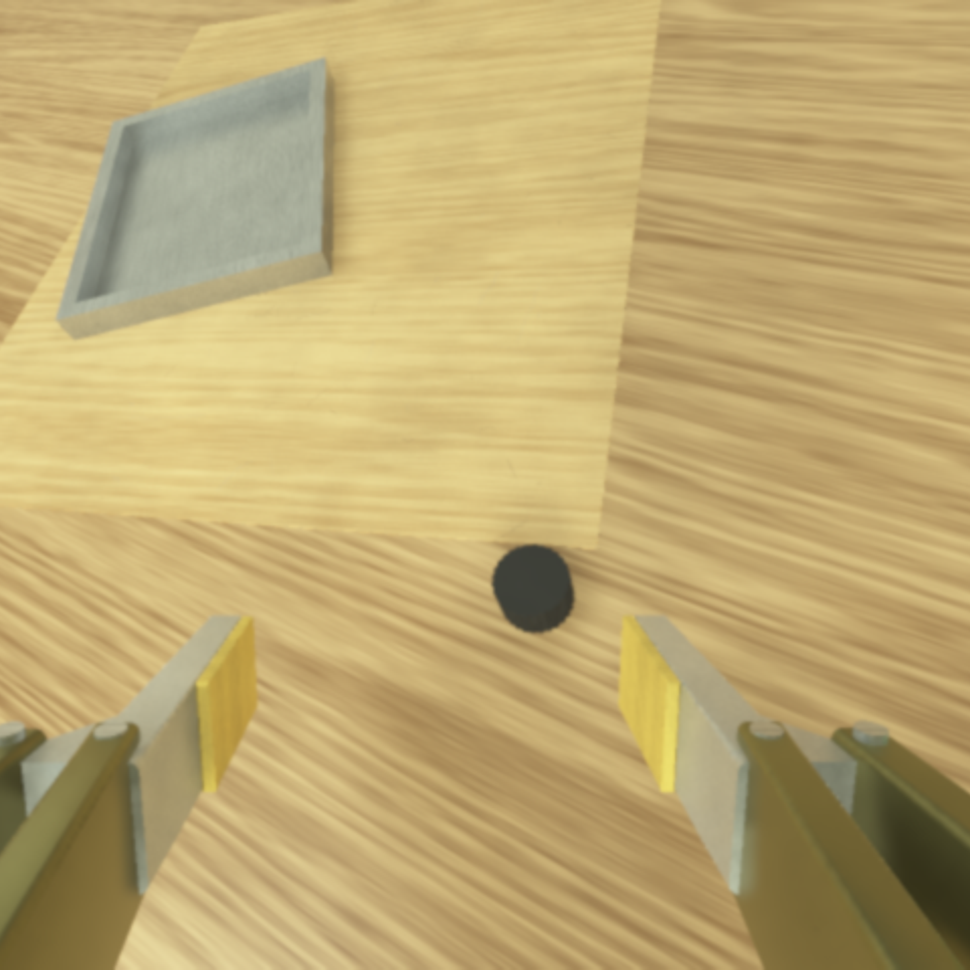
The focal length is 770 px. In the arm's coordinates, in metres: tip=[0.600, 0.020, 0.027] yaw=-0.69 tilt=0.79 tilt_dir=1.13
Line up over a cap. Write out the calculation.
Cap: pixel (534, 589)
Going straight down, the gripper lands at: (475, 712)
Gap right in the picture ≈ 0.019 m
Gap up in the picture ≈ 0.027 m
Picture right, in the arm's axes = (cos(yaw), sin(yaw)) = (cos(-0.69), sin(-0.69)) = (0.771, -0.637)
Picture up, in the arm's axes = (-sin(yaw), cos(yaw)) = (0.637, 0.771)
Move = gap right × picture right + gap up × picture up = 0.019 × (0.771, -0.637) + 0.027 × (0.637, 0.771) = (0.032, 0.009) m
Goal = tip + move = (0.600, 0.020) + (0.032, 0.009) = (0.632, 0.029) m
Length of the move = √(0.032² + 0.009²) = 0.033 m
Lined up before the move (within 0.02 m)? 0.033 ≥ 0.02, so no
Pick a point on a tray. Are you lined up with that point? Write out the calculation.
Tray: pixel (207, 203)
Going straight down, the gripper lands at: (475, 712)
Gap right in the picture ≈ -0.118 m
Gap up in the picture ≈ 0.242 m
Picture right, in the arm's axes = (cos(yaw), sin(yaw)) = (cos(-0.69), sin(-0.69)) = (0.771, -0.637)
Picture up, in the arm's axes = (-sin(yaw), cos(yaw)) = (0.637, 0.771)
Move = gap right × picture right + gap up × picture up = -0.118 × (0.771, -0.637) + 0.242 × (0.637, 0.771) = (0.063, 0.262) m
Goal = tip + move = (0.600, 0.020) + (0.063, 0.262) = (0.663, 0.282) m
Length of the move = √(0.063² + 0.262²) = 0.269 m
Lined up (within 0.02 m)? 0.269 ≥ 0.02, so no
